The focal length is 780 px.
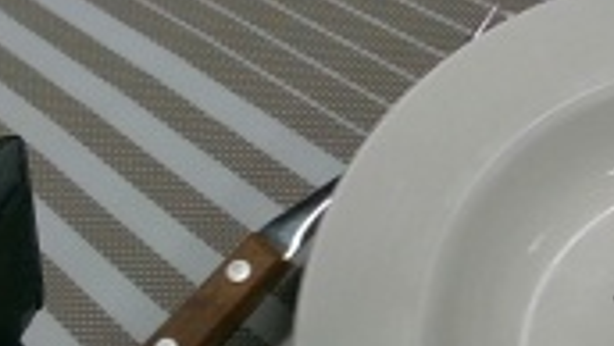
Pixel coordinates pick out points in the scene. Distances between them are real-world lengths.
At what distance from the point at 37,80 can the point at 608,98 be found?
0.193 m

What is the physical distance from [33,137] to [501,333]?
0.169 meters

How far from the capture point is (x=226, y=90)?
261 mm

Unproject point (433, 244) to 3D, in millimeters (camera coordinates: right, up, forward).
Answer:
(30, -17, 186)

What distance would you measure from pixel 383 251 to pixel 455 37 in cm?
10.1

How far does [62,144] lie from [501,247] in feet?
0.491

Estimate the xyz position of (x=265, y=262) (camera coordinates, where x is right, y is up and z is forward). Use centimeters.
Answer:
(-1.1, -2.3, 19.8)

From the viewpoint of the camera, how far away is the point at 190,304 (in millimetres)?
196

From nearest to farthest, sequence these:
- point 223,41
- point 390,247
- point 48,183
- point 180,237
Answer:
point 390,247 < point 180,237 < point 48,183 < point 223,41

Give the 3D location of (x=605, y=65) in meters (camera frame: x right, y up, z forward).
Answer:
(0.076, 0.027, 0.201)

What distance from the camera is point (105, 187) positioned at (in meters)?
0.247

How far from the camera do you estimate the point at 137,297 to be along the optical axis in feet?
0.728

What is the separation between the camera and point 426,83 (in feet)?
0.664

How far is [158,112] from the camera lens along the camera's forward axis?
0.260 meters

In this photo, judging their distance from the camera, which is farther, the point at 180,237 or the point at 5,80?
the point at 5,80

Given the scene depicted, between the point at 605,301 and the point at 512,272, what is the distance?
0.077 ft

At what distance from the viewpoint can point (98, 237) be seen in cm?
23.7

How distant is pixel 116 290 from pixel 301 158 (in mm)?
68

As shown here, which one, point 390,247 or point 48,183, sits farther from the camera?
point 48,183

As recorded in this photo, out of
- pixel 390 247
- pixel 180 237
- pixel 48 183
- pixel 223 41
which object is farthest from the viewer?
pixel 223 41

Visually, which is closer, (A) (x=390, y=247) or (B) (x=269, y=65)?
(A) (x=390, y=247)

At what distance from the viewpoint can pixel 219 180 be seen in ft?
0.789

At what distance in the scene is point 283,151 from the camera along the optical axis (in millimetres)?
242
